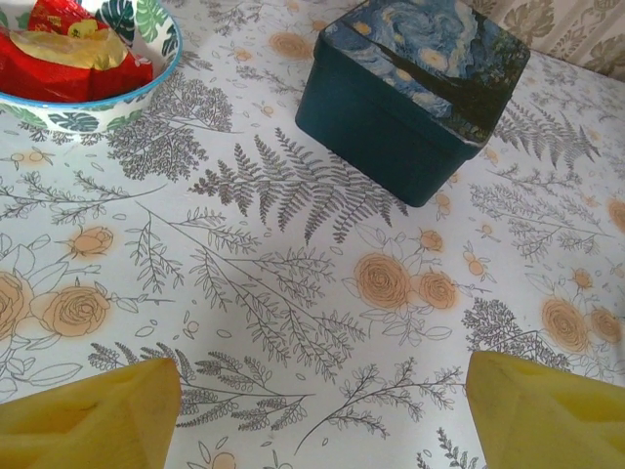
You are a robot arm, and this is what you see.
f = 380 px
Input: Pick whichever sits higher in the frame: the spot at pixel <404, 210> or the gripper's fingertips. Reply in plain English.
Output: In the frame, the spot at pixel <404, 210> appears higher than the gripper's fingertips.
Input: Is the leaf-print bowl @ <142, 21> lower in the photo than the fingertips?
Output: No.
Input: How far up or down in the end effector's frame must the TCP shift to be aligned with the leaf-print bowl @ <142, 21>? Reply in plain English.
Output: The gripper's vertical error to the leaf-print bowl @ <142, 21>, expressed in its own frame, is 9.0 cm up.
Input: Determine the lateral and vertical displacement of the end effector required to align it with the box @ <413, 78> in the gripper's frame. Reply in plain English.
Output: Aligning the claw with the box @ <413, 78> in the end effector's frame takes 6.1 cm right and 5.6 cm up.
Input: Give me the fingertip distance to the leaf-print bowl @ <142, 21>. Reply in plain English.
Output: From the end effector fingertips to the leaf-print bowl @ <142, 21> it is 26.0 cm.
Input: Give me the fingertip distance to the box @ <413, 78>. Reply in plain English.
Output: From the end effector fingertips to the box @ <413, 78> it is 21.5 cm.
